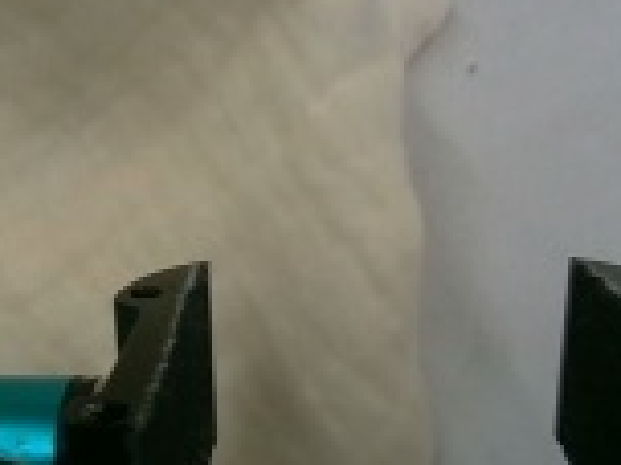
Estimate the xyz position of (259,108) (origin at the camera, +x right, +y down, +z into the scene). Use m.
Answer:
(-0.007, -0.016, 0.117)

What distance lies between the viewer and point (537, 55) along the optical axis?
0.157 metres

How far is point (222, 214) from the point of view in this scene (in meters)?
0.121

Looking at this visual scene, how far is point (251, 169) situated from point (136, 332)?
0.140 feet

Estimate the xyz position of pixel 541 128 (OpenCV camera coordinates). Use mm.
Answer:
(38, -17, 148)

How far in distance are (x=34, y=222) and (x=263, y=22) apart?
0.043m

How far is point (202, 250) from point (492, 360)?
0.043m

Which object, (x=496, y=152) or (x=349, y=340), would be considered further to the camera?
(x=496, y=152)

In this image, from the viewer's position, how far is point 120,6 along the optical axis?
110 mm

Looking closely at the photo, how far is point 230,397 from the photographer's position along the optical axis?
0.116 m

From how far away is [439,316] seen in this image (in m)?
0.130

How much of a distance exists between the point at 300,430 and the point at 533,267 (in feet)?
0.143

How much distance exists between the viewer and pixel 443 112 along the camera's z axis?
0.152 metres

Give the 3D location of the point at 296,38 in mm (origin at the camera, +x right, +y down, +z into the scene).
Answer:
(-2, -24, 115)

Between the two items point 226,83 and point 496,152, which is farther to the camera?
point 496,152

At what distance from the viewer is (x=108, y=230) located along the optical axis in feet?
0.407

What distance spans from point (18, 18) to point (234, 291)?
0.044 metres

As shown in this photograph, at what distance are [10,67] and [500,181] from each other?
75mm

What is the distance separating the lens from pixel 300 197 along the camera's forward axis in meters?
0.115

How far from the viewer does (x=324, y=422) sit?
0.116m

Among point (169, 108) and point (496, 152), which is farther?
point (496, 152)
